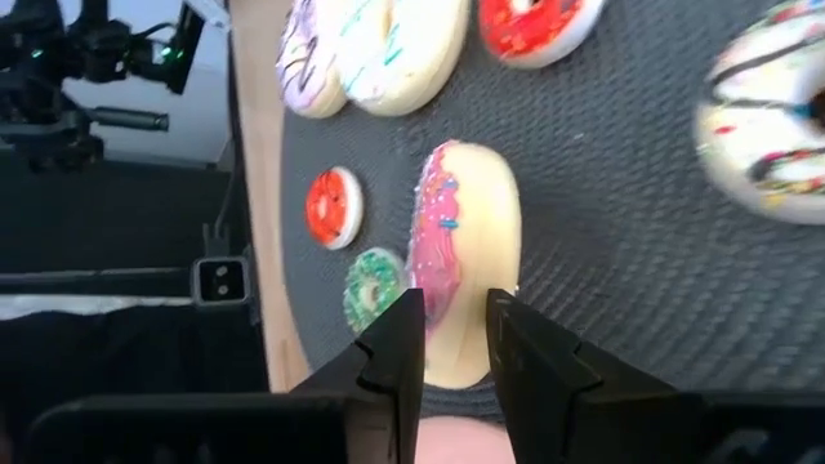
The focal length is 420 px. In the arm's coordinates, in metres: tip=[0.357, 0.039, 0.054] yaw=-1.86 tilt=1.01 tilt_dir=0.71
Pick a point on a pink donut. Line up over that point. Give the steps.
Pink donut: at (465, 258)
Spot straight below the gripper: (462, 306)
Error right in the image ≈ 0.008 m
Error up in the image ≈ 0.012 m
Image right, in the arm's axes = (cos(yaw), sin(yaw)) = (cos(-1.86), sin(-1.86)) = (-0.285, -0.958)
Image up, in the arm's axes = (-sin(yaw), cos(yaw)) = (0.958, -0.285)
Move = error right · image right + error up · image up = 0.008 · (-0.285, -0.958) + 0.012 · (0.958, -0.285) = (0.009, -0.011) m
Goal = tip + move = (0.357, 0.039) + (0.009, -0.011) = (0.366, 0.028) m
Distance to move = √(0.009² + (-0.011)²) = 0.014 m
Lined up already (within 0.02 m)? 0.014 < 0.02, so yes
